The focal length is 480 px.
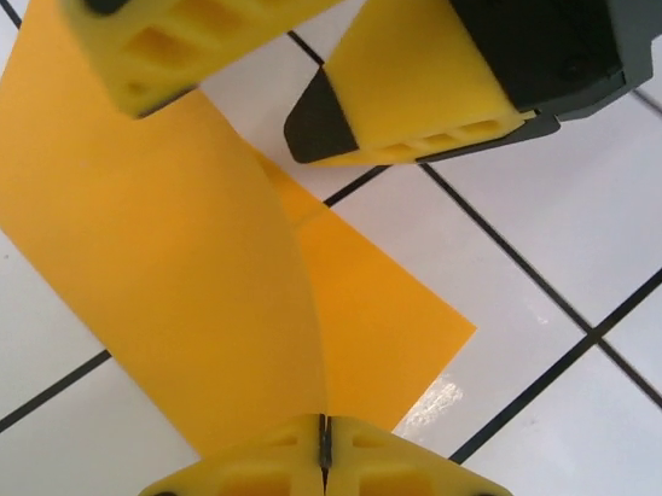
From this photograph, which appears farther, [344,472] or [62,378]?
[62,378]

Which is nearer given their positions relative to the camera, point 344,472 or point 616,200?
point 344,472

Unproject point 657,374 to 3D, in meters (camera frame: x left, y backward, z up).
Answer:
(-0.113, -0.164, -0.044)

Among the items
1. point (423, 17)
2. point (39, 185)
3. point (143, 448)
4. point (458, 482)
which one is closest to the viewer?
point (458, 482)

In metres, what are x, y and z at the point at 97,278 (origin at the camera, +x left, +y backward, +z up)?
(0.087, -0.175, -0.011)

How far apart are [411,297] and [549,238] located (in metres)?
0.060

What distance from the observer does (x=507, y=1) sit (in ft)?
0.345

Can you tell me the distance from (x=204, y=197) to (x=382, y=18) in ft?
0.324

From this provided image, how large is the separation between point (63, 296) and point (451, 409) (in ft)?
0.476

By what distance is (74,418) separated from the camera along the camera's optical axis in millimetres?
156

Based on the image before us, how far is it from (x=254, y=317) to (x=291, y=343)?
1.6 centimetres

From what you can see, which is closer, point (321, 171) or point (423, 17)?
point (423, 17)

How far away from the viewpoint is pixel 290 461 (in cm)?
7.1

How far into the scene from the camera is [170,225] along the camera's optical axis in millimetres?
183

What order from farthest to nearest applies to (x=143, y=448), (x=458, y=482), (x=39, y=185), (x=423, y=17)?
(x=39, y=185), (x=143, y=448), (x=423, y=17), (x=458, y=482)

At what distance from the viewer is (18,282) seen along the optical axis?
17.5 cm

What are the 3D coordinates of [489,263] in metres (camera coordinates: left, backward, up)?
(-0.060, -0.181, -0.006)

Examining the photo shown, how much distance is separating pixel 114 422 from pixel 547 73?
16.1cm

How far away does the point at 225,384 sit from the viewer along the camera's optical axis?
160 millimetres

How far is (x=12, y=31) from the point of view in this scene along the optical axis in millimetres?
227

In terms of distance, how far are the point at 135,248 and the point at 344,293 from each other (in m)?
0.081

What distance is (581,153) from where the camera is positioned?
0.661 feet

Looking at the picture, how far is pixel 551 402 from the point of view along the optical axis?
16.0 centimetres
